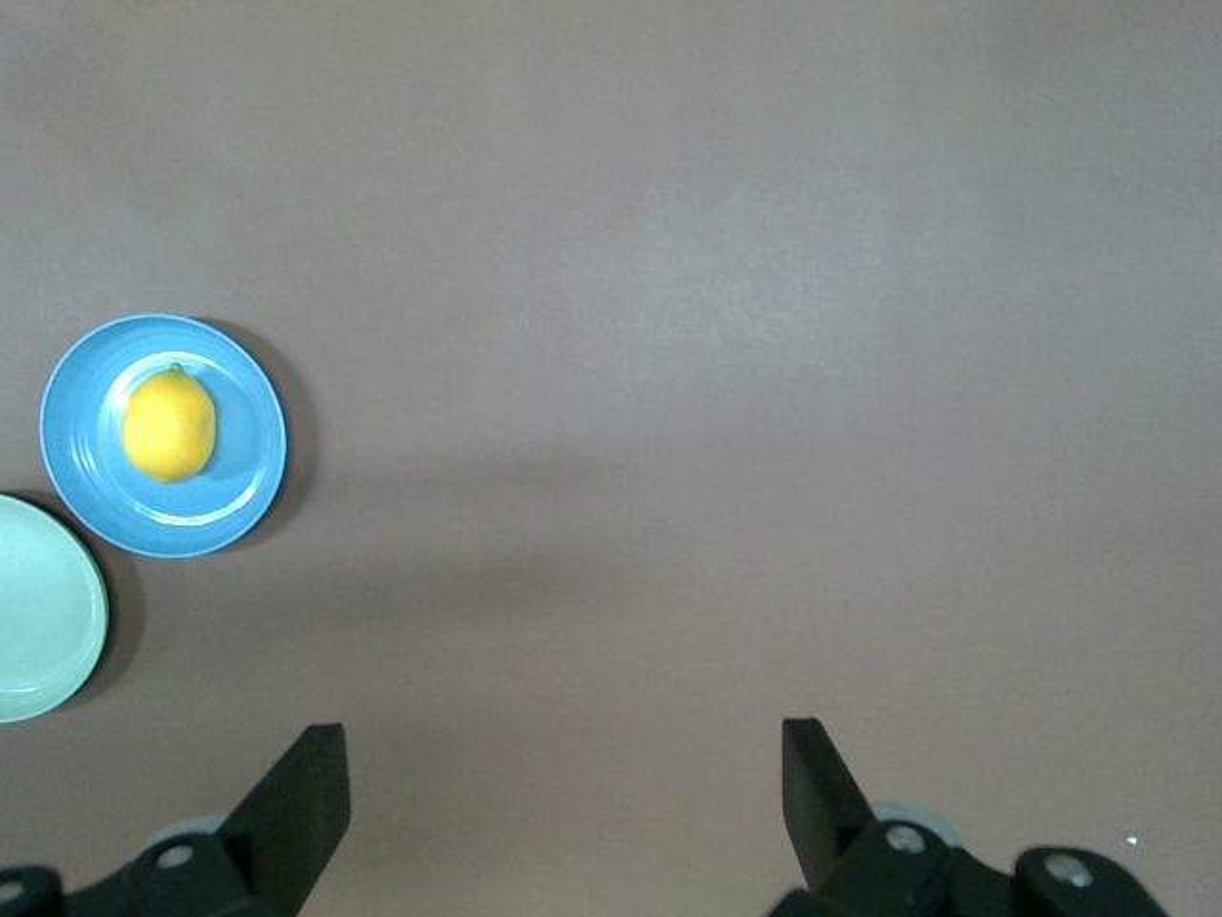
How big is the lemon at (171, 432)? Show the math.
Physical size ≈ 7.9 cm
Endpoints: (146, 381), (193, 475)
Size in pixels = √((193 - 146)² + (475 - 381)²) = 105 px
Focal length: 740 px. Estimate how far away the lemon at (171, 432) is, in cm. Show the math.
Depth = focal length · physical size / size in pixels = 740 · 7.9 / 105 = 55.7 cm
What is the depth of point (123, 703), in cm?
65.2
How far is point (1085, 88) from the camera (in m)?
0.578
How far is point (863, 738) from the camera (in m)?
0.652
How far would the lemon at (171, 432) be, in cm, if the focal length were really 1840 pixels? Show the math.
Depth = focal length · physical size / size in pixels = 1840 · 7.9 / 105 = 138.4 cm
